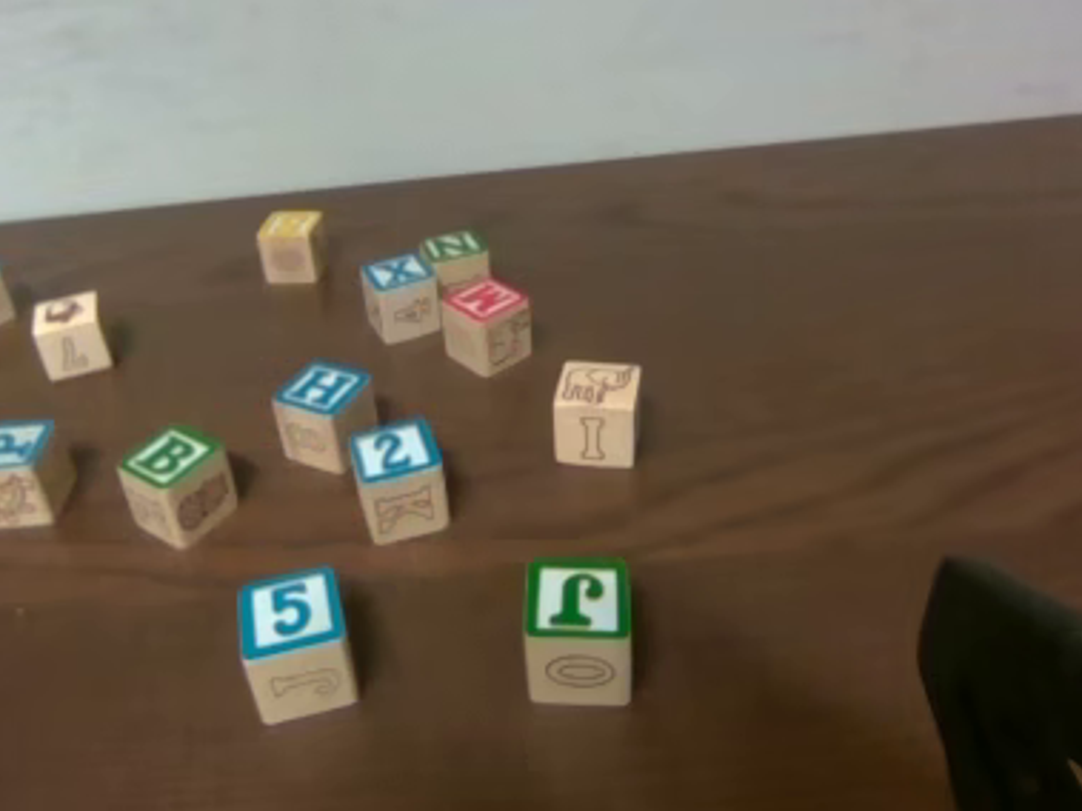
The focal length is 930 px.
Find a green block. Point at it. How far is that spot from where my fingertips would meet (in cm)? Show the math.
Where the fingertips would meet: at (432, 659), depth ≈ 9.5 cm
Green block: at (578, 589), depth ≈ 27.3 cm
Ahead = object depth − fingertip depth = 27.3 − 9.5 = 17.8 cm
Right of the fingertips ≈ 4.3 cm
Down from the fingertips ≈ 4.5 cm
Straight-line distance = √(ahead² + right² + down²) = √(17.8² + 4.3² + 4.5²) = 18.9 cm
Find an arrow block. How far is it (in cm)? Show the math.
Pixel: (64, 321)
Opposite edges: (60, 298), (79, 376)
Size in pixels = √((79 − 60)² + (376 − 298)²) = 80 px
Real size ≈ 3.9 cm
Depth = focal length × real size ÷ size in pixels = 930 × 3.9 ÷ 80 = 45.3 cm
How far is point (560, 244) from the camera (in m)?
0.524
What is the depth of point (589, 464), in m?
0.363
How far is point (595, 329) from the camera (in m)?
0.446
